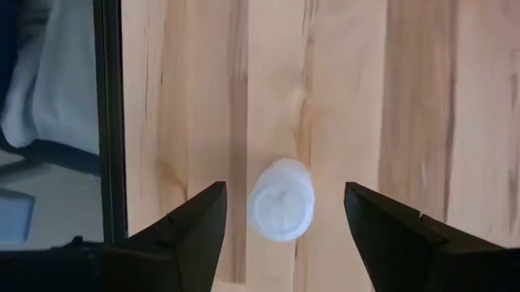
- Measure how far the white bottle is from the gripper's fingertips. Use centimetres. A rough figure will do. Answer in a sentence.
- It measures 2 centimetres.
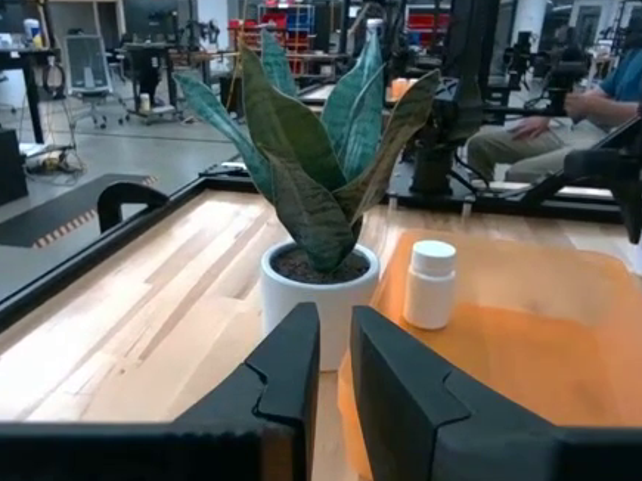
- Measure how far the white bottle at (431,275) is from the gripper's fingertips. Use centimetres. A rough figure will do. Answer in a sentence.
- It measures 31 centimetres.
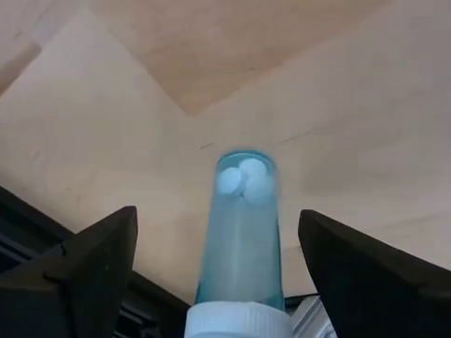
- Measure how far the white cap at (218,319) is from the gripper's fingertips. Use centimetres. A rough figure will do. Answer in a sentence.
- It measures 4 centimetres.
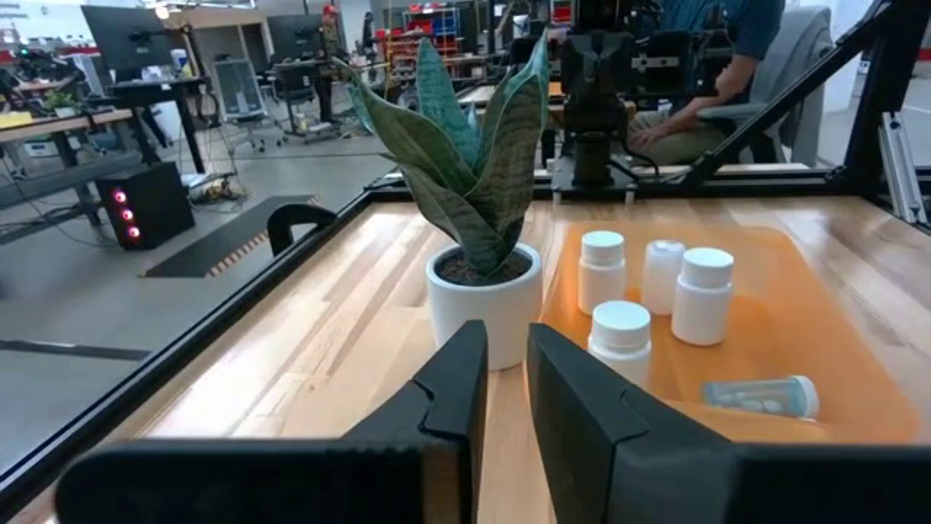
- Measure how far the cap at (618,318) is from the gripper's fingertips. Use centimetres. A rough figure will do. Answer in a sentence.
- It measures 20 centimetres.
